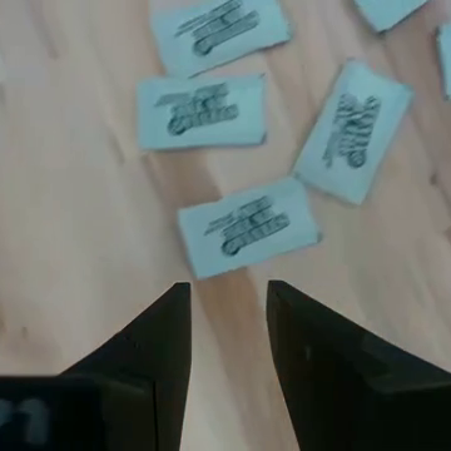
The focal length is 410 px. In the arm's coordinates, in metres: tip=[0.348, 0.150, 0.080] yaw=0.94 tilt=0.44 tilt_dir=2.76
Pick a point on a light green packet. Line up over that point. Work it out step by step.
Light green packet: pixel (241, 229)
Going straight down, the gripper lands at: (239, 283)
Gap right in the picture ≈ 0.001 m
Gap up in the picture ≈ 0.026 m
Picture right, in the arm's axes = (cos(yaw), sin(yaw)) = (cos(0.94), sin(0.94)) = (0.590, 0.808)
Picture up, in the arm's axes = (-sin(yaw), cos(yaw)) = (-0.808, 0.590)
Move = gap right · picture right + gap up · picture up = 0.001 · (0.590, 0.808) + 0.026 · (-0.808, 0.590) = (-0.020, 0.016) m
Target = tip + move = (0.348, 0.150) + (-0.020, 0.016) = (0.328, 0.166) m
Length of the move = √((-0.020)² + 0.016²) = 0.026 m
Lined up to begin with (within 0.02 m)? 0.026 ≥ 0.02, so no
